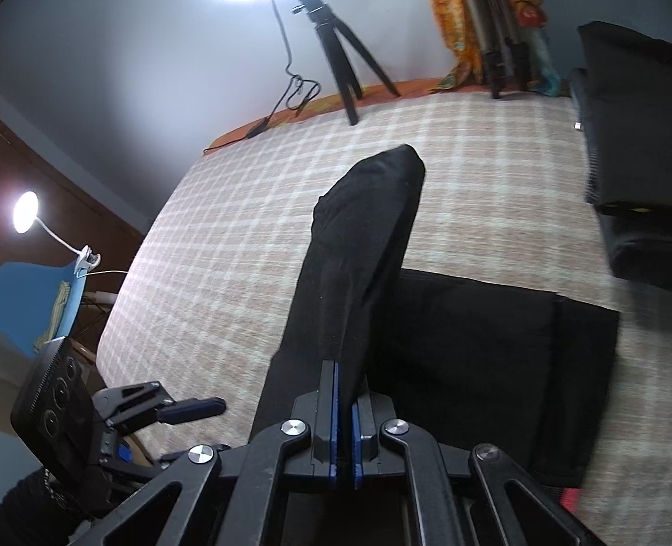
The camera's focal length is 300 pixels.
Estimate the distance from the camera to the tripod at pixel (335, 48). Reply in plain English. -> 12.3 inches.
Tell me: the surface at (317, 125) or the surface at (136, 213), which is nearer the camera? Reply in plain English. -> It looks like the surface at (317, 125) is nearer.
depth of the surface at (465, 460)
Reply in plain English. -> It's roughly 2.5 inches from the lens.
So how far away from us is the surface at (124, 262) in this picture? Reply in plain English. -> Roughly 57.7 inches from the viewpoint.
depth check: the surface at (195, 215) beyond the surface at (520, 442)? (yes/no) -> Yes
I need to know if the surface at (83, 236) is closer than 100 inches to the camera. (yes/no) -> Yes
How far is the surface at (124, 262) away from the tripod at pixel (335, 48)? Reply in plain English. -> That's roughly 68.1 inches.
